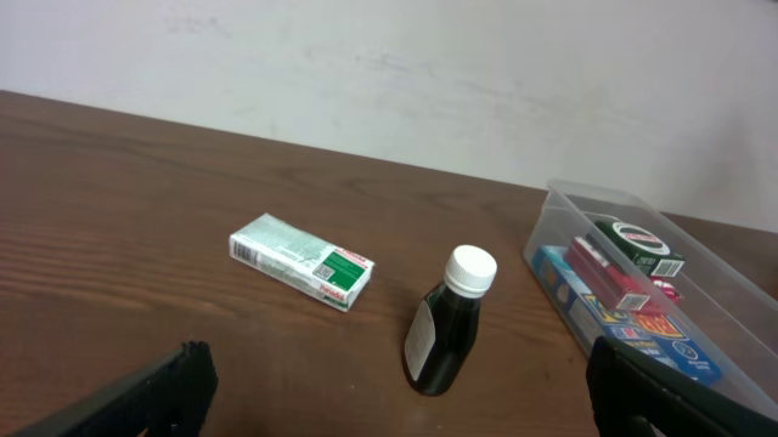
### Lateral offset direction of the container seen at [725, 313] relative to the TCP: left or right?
right

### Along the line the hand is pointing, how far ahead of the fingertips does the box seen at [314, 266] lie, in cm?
about 21.1 centimetres

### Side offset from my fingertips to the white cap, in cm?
right 4.9 centimetres

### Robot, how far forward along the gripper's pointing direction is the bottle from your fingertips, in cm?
about 13.0 centimetres

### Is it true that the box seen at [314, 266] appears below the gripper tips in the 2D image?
no

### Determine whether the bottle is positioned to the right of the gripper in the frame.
yes

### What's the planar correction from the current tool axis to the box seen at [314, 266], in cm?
left 6.5 centimetres, then down 11.1 centimetres

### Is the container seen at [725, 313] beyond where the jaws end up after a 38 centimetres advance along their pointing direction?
no

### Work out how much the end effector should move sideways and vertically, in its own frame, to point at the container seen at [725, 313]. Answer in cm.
right 30.6 centimetres, then down 16.4 centimetres

